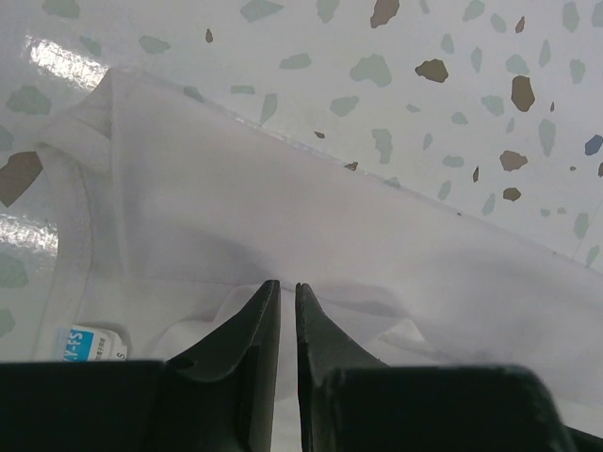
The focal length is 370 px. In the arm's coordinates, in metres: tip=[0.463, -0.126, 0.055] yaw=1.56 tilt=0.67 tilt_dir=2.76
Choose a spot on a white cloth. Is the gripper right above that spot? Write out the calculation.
White cloth: pixel (187, 206)
Where the gripper would land: (268, 260)
Gap right in the picture ≈ -0.037 m
Gap up in the picture ≈ 0.029 m
Picture right, in the arm's axes = (cos(yaw), sin(yaw)) = (cos(1.56), sin(1.56)) = (0.011, 1.000)
Picture up, in the arm's axes = (-sin(yaw), cos(yaw)) = (-1.000, 0.011)
Move = gap right × picture right + gap up × picture up = -0.037 × (0.011, 1.000) + 0.029 × (-1.000, 0.011) = (-0.029, -0.037) m
Goal = tip + move = (0.463, -0.126) + (-0.029, -0.037) = (0.434, -0.163) m
Distance to move = √((-0.029)² + (-0.037)²) = 0.047 m
Lined up (within 0.02 m)? 0.047 ≥ 0.02, so no
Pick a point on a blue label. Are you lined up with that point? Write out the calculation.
Blue label: pixel (78, 347)
Where the gripper would land: (268, 260)
Gap right in the picture ≈ -0.091 m
Gap up in the picture ≈ -0.036 m
Picture right, in the arm's axes = (cos(yaw), sin(yaw)) = (cos(1.56), sin(1.56)) = (0.011, 1.000)
Picture up, in the arm's axes = (-sin(yaw), cos(yaw)) = (-1.000, 0.011)
Move = gap right × picture right + gap up × picture up = -0.091 × (0.011, 1.000) + (-0.036) × (-1.000, 0.011) = (0.035, -0.091) m
Goal = tip + move = (0.463, -0.126) + (0.035, -0.091) = (0.498, -0.217) m
Distance to move = √(0.035² + (-0.091)²) = 0.097 m
Lined up (within 0.02 m)? 0.097 ≥ 0.02, so no
